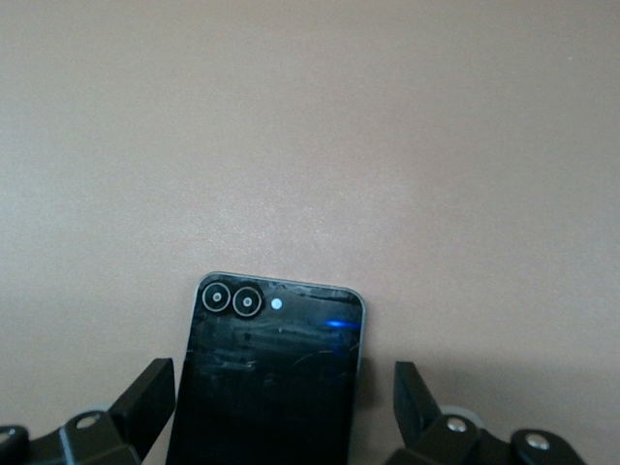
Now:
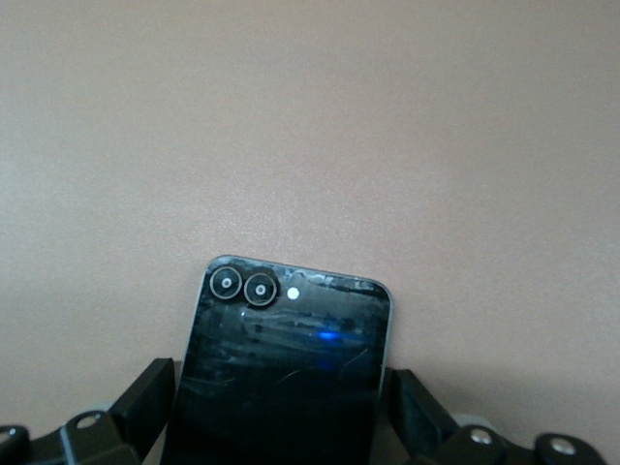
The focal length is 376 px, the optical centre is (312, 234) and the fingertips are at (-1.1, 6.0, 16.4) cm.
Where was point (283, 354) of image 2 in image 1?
[270, 357]
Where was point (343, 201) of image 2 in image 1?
[320, 216]
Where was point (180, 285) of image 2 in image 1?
[177, 299]
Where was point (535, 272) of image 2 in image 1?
[496, 273]
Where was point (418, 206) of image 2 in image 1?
[387, 218]
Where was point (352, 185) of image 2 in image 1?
[327, 201]
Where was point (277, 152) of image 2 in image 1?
[258, 173]
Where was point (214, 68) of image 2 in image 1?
[197, 96]
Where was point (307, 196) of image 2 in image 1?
[287, 212]
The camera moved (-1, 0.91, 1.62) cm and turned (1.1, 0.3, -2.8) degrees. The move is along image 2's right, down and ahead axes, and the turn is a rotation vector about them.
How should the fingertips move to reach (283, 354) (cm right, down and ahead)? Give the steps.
Match in image 1: (270, 357)
Lens distortion: small
With the camera's turn undone = (270, 357) rotated by (-1.1, -0.3, 2.8) degrees = (262, 363)
Parallax in x = 262 - 283 = -21 px
Pixels from centre = 262 - 312 = -50 px
Depth = (focal length * move right - pixels from centre * move ahead) / parallax = (376 * (-1) - (-50) * 1.62) / (-21) = (-376 - (-81)) / (-21) = -295 / (-21) = 14.0 cm
Right of the camera = (x - centre x) * depth / focal length = (283 - 312) * 14.0 / 376 = -1.1 cm
Down from the camera = (y - centre y) * depth / focal length = (354 - 234) * 14.0 / 376 = 4.5 cm
From the fingertips = (right, down, depth) - fingertips = (-1.1, 4.5, 14.0) - (-1.1, 6.0, 16.4) = (0.0, -1.5, -2.4) cm
Would the fingertips close on that exact spot? maybe
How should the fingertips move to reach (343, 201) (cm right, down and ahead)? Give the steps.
Match in image 1: (320, 216)
Lens distortion: small
With the camera's turn undone = (320, 216) rotated by (-1.1, -0.3, 2.8) degrees = (319, 224)
Parallax in x = 319 - 343 = -24 px
Pixels from centre = 319 - 312 = 7 px
Depth = (focal length * move right - pixels from centre * move ahead) / parallax = (376 * (-1) - 7 * 1.62) / (-24) = (-376 - 11.34) / (-24) = -387.34 / (-24) = 16.1 cm
Right of the camera = (x - centre x) * depth / focal length = (343 - 312) * 16.1 / 376 = 1.3 cm
Down from the camera = (y - centre y) * depth / focal length = (201 - 234) * 16.1 / 376 = -1.4 cm
From the fingertips = (right, down, depth) - fingertips = (1.3, -1.4, 16.1) - (-1.1, 6.0, 16.4) = (2.4, -7.4, -0.3) cm
Would the fingertips close on that exact spot? no
